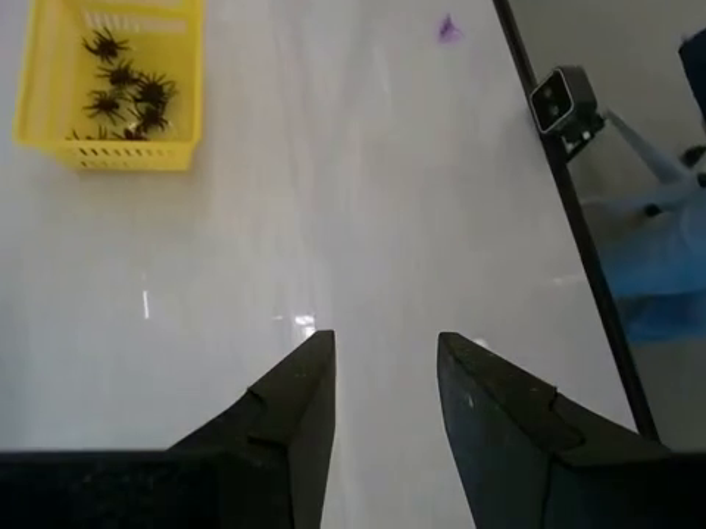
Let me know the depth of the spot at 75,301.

About 32.1 cm.

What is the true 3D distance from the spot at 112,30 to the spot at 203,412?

About 31.2 cm.

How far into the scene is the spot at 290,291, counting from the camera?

About 35.3 cm.

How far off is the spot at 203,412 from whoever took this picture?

About 31.6 cm.

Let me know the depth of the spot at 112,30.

About 38.2 cm.

